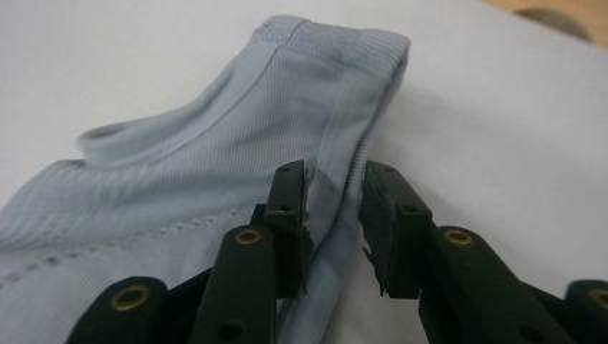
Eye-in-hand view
Q: I'd like the distance from the camera to the spot at (483, 142).
A: 5.4 inches.
Q: Is the spot at (409, 144) out past 4 inches from the camera?
A: Yes.
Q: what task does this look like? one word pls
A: Grasping
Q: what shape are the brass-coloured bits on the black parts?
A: They're round, like small rings.
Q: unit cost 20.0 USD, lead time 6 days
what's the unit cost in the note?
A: The unit cost is 20.0 USD.
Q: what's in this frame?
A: A black two-jaw gripper is positioned around the seamed edge of a light blue-grey ribbed fabric item lying on a white surface.
Q: Which object has the greater depth, the spot at (197, 261) or the spot at (406, 244)?
A: The spot at (197, 261).
Q: I'm trying to figure out if the spot at (443, 230) or the garment @ (287, 108) is closer to the camera. Which?
A: The spot at (443, 230).
